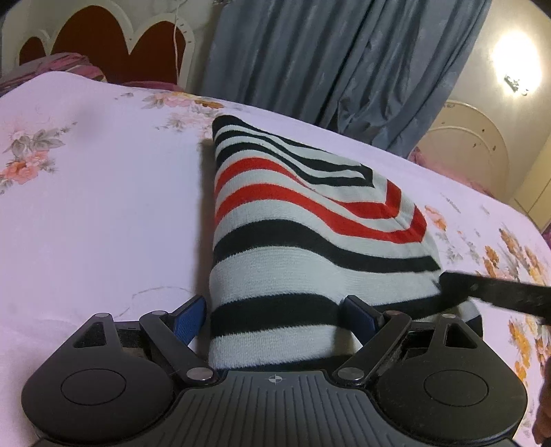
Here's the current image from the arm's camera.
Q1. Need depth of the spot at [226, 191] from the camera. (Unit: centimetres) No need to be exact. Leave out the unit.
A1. 17

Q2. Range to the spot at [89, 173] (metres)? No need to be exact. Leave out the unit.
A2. 0.19

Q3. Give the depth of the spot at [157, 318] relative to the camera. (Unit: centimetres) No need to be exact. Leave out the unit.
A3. 9

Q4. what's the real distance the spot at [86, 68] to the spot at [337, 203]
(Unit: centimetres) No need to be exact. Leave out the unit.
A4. 138

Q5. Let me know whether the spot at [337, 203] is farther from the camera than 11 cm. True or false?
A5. True

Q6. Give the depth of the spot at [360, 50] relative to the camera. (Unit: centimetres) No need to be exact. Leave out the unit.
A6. 110

